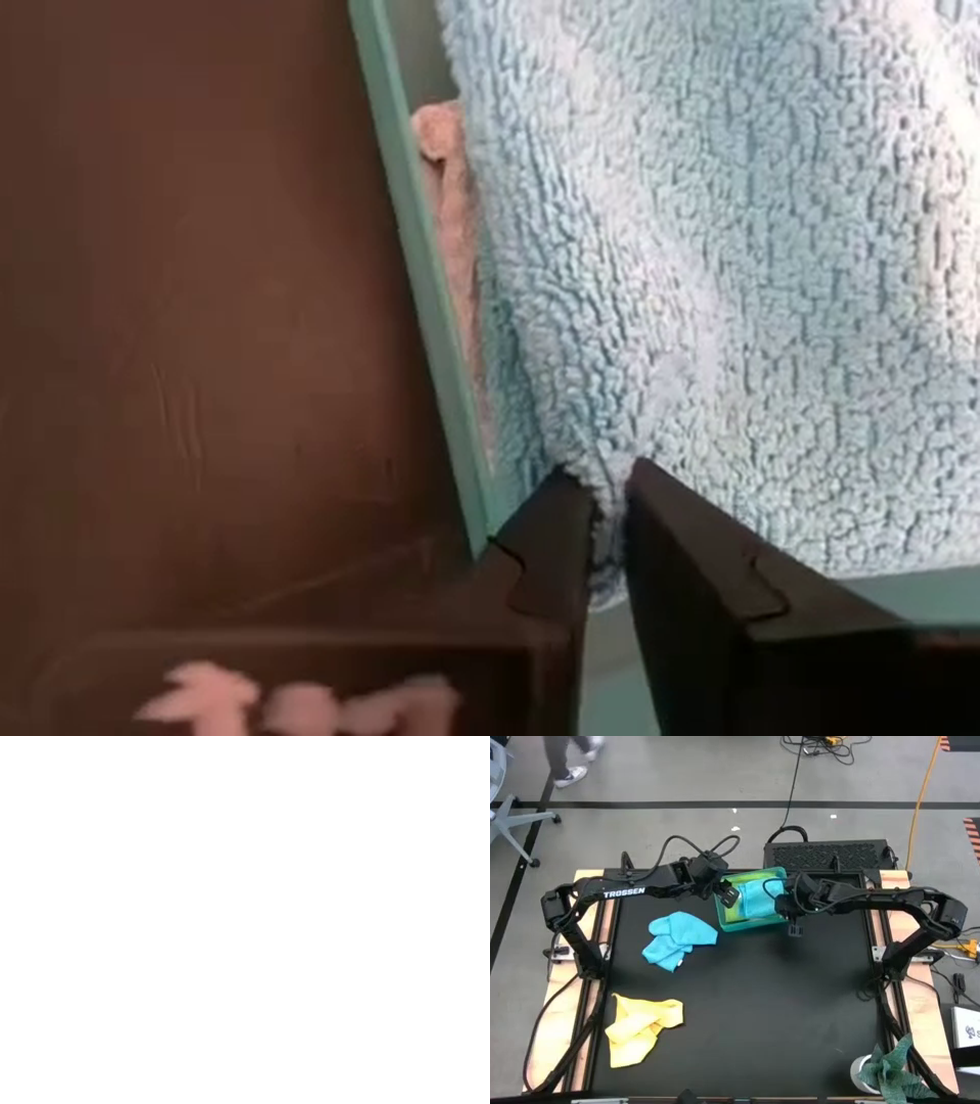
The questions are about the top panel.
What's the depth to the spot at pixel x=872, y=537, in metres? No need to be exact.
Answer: 0.12 m
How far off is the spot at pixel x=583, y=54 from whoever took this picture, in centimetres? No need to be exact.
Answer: 12 cm
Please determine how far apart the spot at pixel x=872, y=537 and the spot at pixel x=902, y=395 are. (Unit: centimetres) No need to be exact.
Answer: 3 cm
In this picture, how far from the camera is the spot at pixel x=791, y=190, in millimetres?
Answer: 124 mm
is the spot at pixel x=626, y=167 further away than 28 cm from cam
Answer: no
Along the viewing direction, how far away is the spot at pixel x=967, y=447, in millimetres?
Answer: 118 mm
